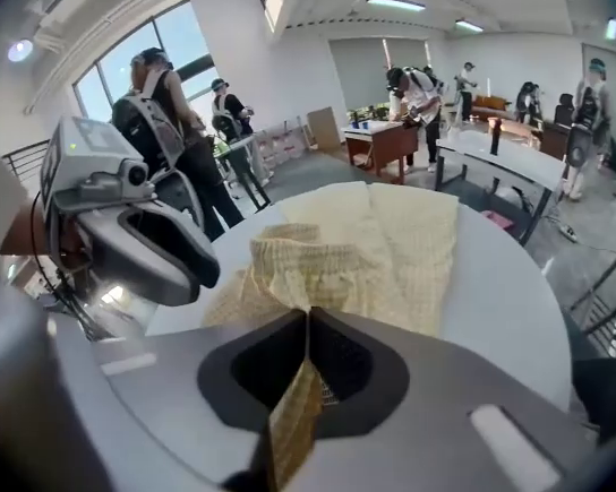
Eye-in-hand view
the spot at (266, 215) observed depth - 12.7 inches
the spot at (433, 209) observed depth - 7.3 inches
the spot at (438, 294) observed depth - 4.8 inches
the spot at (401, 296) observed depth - 5.2 inches
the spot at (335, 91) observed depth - 114.3 inches
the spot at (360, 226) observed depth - 8.0 inches
